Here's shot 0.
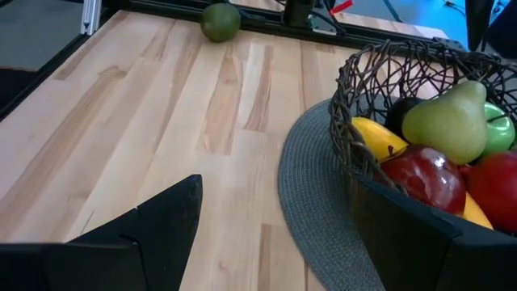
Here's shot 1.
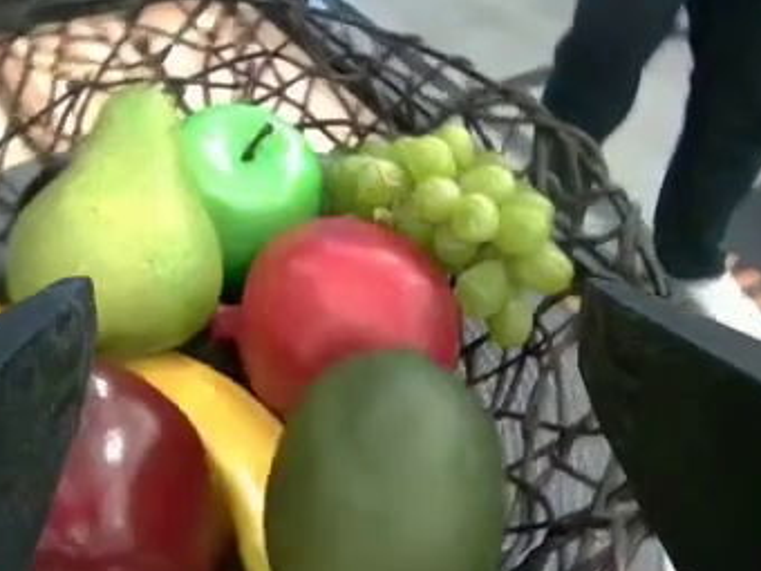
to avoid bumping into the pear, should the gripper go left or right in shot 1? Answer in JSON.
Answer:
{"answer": "right"}
